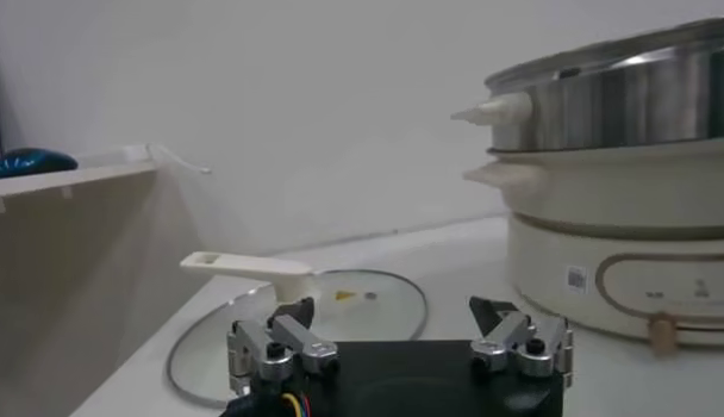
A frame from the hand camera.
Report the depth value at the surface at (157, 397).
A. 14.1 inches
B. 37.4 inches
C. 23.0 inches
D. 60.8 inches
A
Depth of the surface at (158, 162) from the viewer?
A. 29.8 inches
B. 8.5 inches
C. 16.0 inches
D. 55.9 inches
A
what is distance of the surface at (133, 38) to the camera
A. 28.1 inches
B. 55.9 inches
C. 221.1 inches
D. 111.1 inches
A
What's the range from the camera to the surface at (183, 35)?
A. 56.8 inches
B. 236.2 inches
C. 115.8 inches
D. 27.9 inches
D
